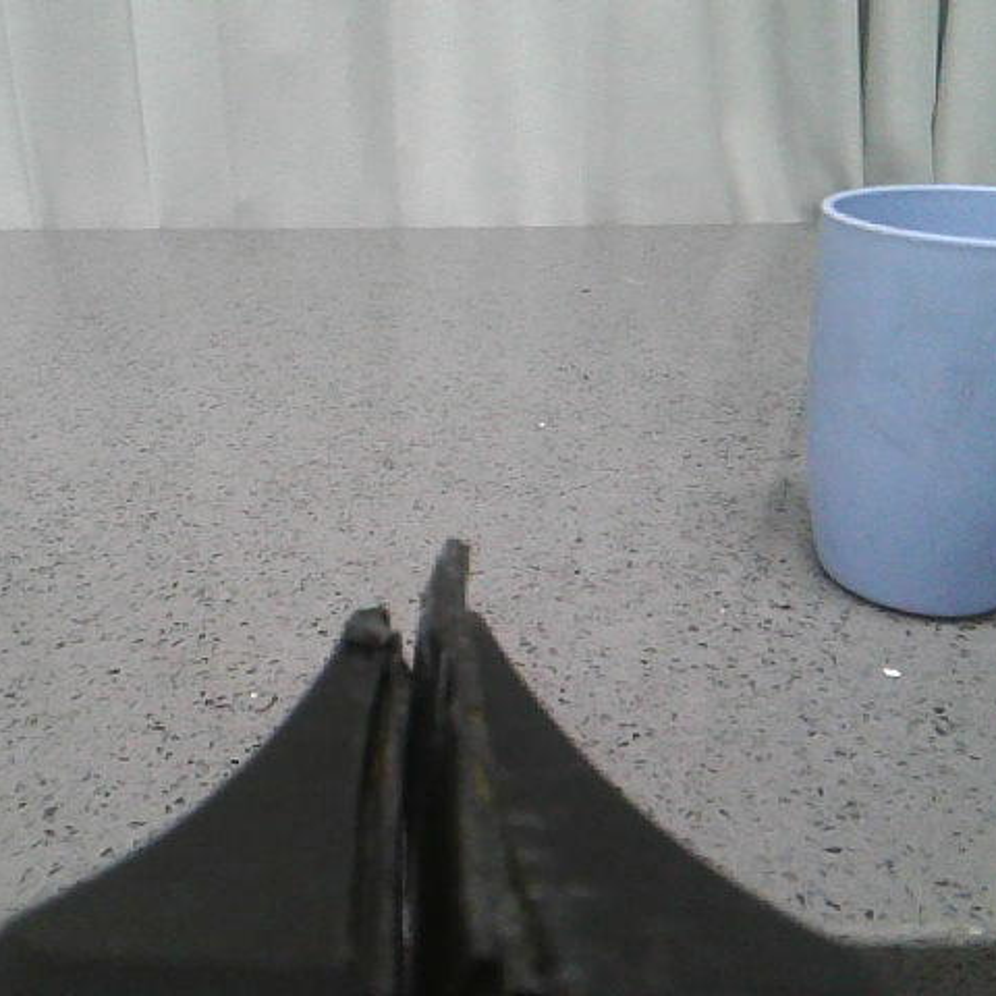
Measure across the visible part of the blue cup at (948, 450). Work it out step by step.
True size ≈ 12.1 cm
Edges: (948, 185), (948, 615)
Apparent size = 615 − 185 = 430 px
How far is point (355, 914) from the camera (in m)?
0.061
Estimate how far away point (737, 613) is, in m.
0.283
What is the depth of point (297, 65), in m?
0.717
